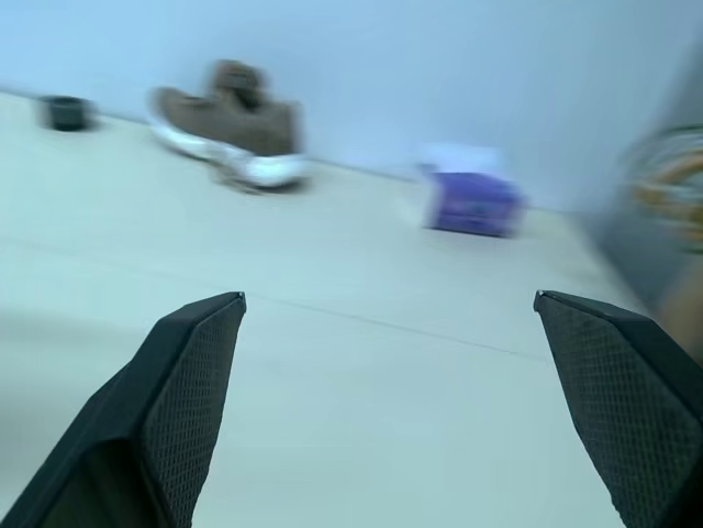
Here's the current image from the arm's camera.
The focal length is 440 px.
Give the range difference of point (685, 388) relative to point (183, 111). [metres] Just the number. -0.490
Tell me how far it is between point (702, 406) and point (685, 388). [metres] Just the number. 0.003
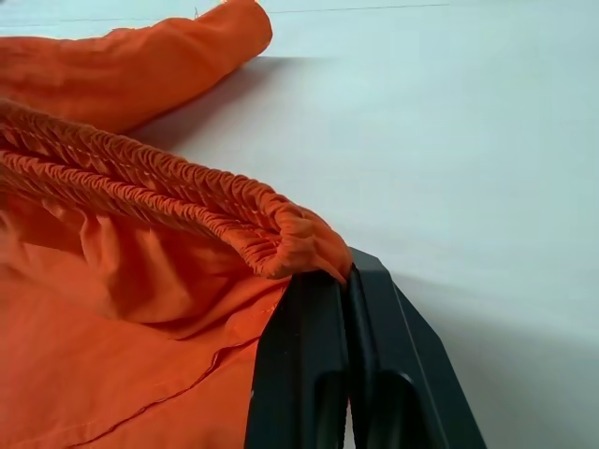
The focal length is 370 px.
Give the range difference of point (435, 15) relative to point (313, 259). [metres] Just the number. 0.177
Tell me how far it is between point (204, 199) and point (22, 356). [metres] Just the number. 0.128
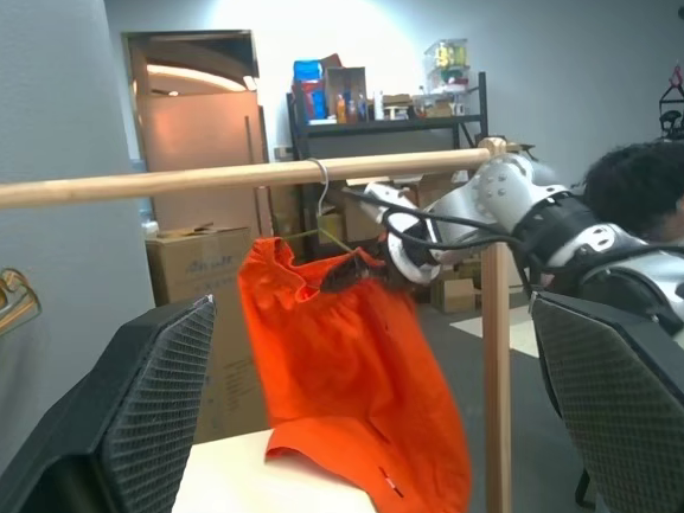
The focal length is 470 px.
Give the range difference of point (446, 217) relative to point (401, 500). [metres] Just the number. -0.070
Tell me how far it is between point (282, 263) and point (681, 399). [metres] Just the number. 0.474
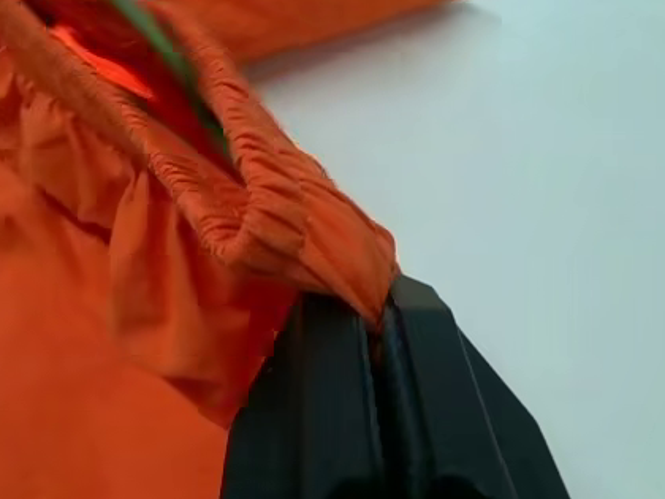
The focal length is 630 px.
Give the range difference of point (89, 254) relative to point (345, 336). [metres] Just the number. 0.105
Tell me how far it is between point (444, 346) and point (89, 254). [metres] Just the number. 0.134
